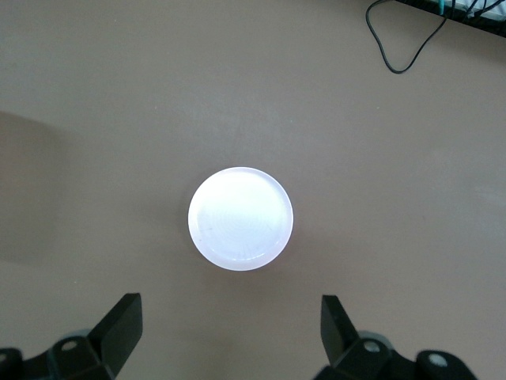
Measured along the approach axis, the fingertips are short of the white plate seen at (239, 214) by 0.388 m.
